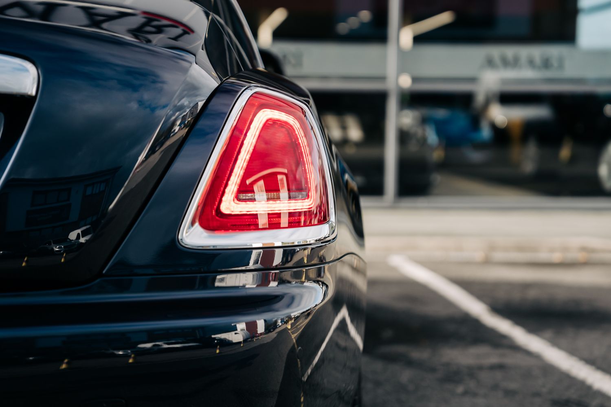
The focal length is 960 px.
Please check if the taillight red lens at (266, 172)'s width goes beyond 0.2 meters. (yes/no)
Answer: Yes
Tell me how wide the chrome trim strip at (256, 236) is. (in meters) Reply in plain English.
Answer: Best guess: 0.33 meters.
